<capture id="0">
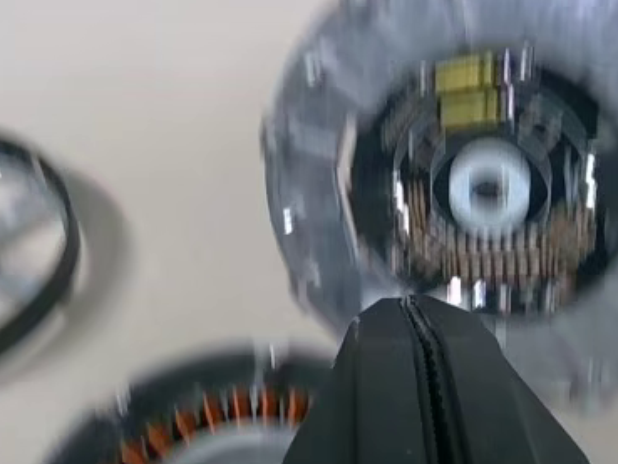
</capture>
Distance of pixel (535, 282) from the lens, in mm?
129 mm.
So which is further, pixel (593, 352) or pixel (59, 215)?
Pixel (59, 215).
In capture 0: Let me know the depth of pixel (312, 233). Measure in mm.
141 mm.
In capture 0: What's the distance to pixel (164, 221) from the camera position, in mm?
202 mm.
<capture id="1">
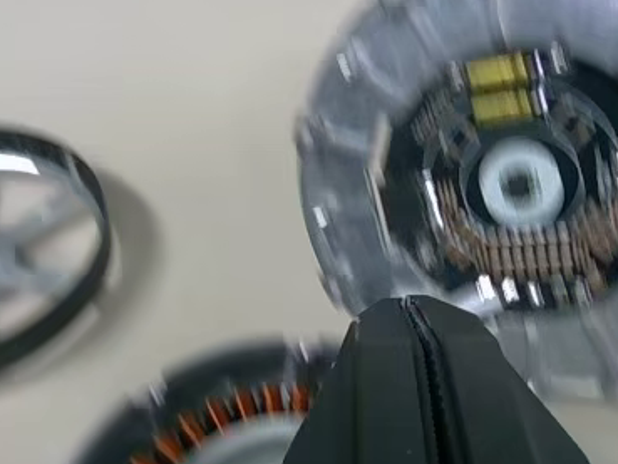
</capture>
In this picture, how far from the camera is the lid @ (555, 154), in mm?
125 mm.
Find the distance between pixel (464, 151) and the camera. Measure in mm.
132 mm.
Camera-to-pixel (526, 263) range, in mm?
132 mm.
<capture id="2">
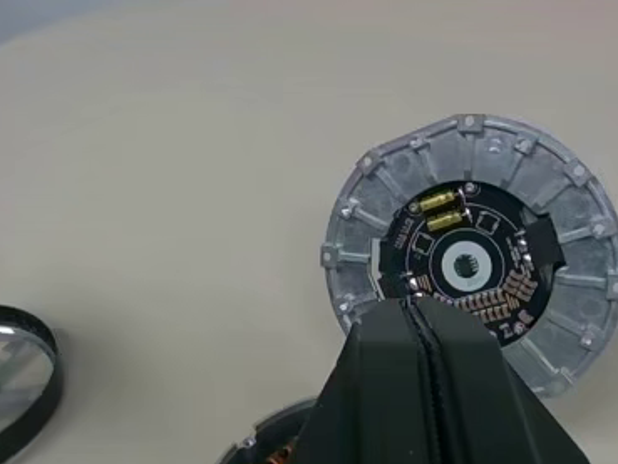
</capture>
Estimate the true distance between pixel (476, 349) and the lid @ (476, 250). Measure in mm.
131 mm.
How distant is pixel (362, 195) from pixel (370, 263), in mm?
22 mm.
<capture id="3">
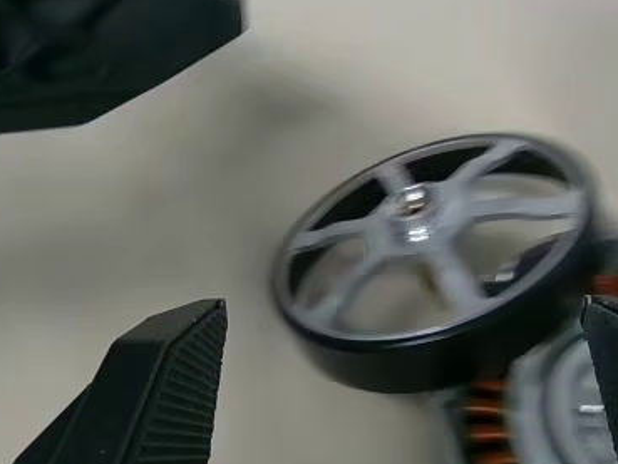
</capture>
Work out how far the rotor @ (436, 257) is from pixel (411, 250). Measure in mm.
6 mm.
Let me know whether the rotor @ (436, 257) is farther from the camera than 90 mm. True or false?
True.
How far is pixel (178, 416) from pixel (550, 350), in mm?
98 mm.
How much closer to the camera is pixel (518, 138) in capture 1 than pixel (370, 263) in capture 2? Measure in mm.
88 mm.
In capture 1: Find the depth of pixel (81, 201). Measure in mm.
202 mm.
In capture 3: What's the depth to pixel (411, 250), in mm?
152 mm.
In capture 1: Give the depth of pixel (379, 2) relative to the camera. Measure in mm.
126 mm.
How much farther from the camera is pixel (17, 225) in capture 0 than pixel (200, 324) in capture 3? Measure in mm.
105 mm.
